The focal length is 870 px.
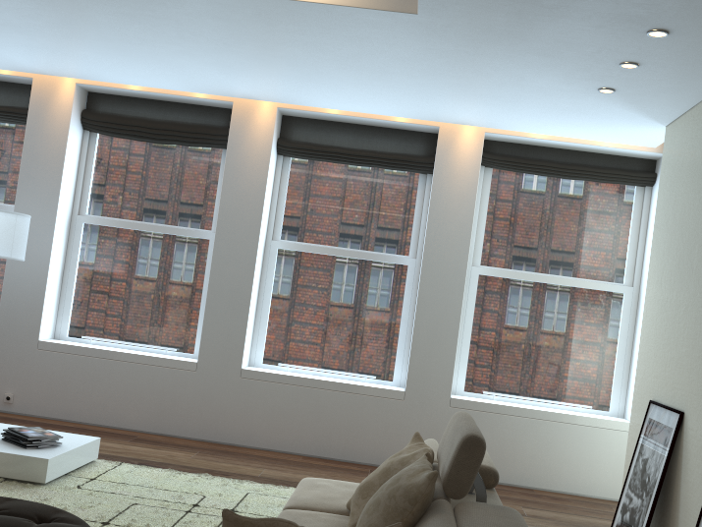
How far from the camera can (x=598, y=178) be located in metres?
7.77

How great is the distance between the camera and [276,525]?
96.2 inches

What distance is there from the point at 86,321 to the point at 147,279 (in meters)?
0.69

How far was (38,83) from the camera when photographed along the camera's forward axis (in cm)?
790

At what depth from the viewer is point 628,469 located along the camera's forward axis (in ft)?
19.4

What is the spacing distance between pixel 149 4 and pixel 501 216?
3863 millimetres

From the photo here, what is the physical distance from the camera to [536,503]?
22.4 ft

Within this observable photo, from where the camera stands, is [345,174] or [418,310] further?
[345,174]

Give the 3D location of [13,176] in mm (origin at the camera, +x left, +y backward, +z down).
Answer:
(3183, -8253, -818)

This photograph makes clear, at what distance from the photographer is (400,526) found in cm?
247

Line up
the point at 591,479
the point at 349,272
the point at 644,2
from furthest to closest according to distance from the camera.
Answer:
the point at 349,272 → the point at 591,479 → the point at 644,2

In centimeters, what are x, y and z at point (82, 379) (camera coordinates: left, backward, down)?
(237, -773, 102)

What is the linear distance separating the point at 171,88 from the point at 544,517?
465cm

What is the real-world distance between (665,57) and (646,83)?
55 centimetres

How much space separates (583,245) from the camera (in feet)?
25.8

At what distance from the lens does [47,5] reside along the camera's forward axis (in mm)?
5597

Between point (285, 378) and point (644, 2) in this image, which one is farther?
point (285, 378)

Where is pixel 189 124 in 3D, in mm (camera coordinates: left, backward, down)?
(1491, -8053, -1278)

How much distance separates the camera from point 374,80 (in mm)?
6340

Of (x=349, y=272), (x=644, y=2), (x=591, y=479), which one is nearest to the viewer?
(x=644, y=2)

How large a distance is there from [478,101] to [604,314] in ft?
8.04

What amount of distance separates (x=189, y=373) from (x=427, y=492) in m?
4.86

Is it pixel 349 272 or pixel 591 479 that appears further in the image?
pixel 349 272
